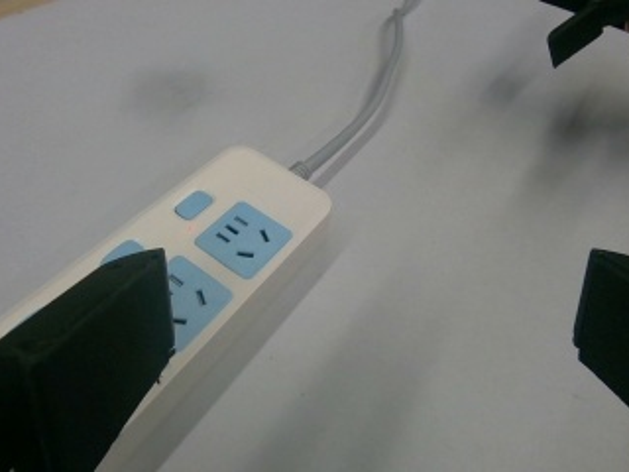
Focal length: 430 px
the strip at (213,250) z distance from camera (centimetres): 19.9
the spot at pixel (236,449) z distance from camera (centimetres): 17.8
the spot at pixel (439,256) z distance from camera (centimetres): 24.6
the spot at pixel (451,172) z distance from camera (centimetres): 28.9
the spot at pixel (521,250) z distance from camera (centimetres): 25.4
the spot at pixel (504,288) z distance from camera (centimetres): 23.7
